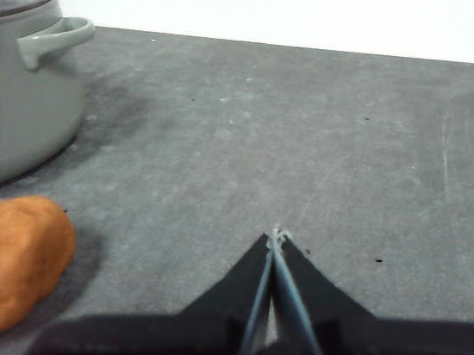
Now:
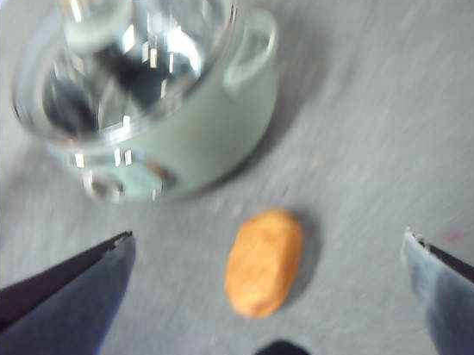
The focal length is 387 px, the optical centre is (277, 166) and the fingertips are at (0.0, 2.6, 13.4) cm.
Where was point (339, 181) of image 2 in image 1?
[137, 203]
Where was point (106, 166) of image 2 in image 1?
out of view
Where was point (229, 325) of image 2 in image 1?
out of view
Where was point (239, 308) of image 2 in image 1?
out of view
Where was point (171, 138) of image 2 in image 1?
out of view
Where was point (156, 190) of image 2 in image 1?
out of view
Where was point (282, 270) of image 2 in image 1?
[35, 244]
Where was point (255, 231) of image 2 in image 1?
[8, 203]
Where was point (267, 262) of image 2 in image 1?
[15, 231]
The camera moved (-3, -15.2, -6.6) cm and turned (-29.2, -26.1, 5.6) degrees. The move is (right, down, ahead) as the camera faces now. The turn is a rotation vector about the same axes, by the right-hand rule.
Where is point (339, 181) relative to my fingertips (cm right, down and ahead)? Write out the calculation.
In image 1: (137, 203)
Lens distortion: small
With the camera's turn undone = (137, 203) rotated by (29.2, 26.1, -5.6) degrees = (313, 2)
Disparity in y = 2 − 181 = -179 px
Pixels from centre = 2 − 166 = -164 px
Depth = (focal length × move down − pixels from centre × move ahead) / disparity = (387 × (-15.2) − (-164) × (-6.6)) / (-179) = (-5882.4 − 1082.4) / (-179) = -6964.8 / (-179) = 38.9 cm
Right of the camera = (x − centre x) × depth / focal length = (339 − 277) × 38.9 / 387 = 6.2 cm
Down from the camera = (y − centre y) × depth / focal length = (181 − 166) × 38.9 / 387 = 1.5 cm
From the fingertips = (right, down, depth) − fingertips = (6.2, 1.5, 38.9) − (0.0, 2.6, 13.4) = (6.2, -1.1, 25.5) cm
Would the fingertips close on that exact spot? no
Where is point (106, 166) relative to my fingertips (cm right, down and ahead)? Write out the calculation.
In image 1: out of view, so can't triangulate
Depth ≈ 34.1 cm
Right of the camera = (x − centre x) × depth / focal length = (106 − 277) × 34.1 / 387 = -15.1 cm
Down from the camera = (y − centre y) × depth / focal length = (166 − 166) × 34.1 / 387 = 0.0 cm
From the fingertips = (right, down, depth) − fingertips = (-15.1, 0.0, 34.1) − (0.0, 2.6, 13.4) = (-15.1, -2.6, 20.7) cm
Would the fingertips close on that exact spot? no
